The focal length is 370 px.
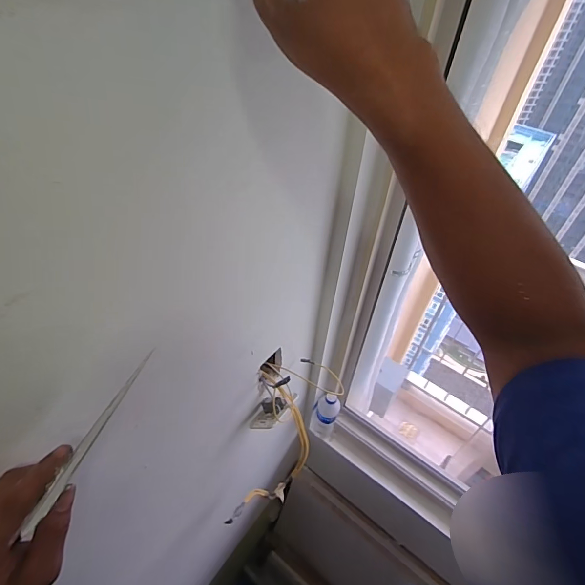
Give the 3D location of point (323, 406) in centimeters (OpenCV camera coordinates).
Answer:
(8.5, 31.4, 101.4)

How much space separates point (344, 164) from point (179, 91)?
0.965 feet

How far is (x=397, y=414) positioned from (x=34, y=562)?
245.0cm

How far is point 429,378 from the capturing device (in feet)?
7.069

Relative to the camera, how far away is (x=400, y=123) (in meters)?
0.217

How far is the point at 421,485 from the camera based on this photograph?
1.032 meters

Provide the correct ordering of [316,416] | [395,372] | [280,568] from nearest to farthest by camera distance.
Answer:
[316,416] → [280,568] → [395,372]

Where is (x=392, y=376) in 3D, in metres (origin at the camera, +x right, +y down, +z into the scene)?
(0.546, 0.460, 2.012)

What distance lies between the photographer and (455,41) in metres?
0.449

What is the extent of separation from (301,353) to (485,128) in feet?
3.056

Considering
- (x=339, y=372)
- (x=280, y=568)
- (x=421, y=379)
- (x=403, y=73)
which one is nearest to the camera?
(x=403, y=73)

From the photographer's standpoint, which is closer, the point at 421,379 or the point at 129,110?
the point at 129,110

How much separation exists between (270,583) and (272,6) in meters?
1.816

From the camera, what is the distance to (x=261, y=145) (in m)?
0.365

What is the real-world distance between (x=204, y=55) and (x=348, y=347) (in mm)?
724

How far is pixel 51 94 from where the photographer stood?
0.762 ft

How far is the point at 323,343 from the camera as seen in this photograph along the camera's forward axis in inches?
33.11

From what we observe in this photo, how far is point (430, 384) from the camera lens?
215.9 centimetres

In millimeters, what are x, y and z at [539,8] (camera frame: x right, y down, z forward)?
(630, -726, 940)

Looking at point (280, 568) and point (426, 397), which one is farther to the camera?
point (426, 397)

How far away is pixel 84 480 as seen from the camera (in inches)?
15.72

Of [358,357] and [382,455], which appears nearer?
[358,357]

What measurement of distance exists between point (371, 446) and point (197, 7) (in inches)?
44.16
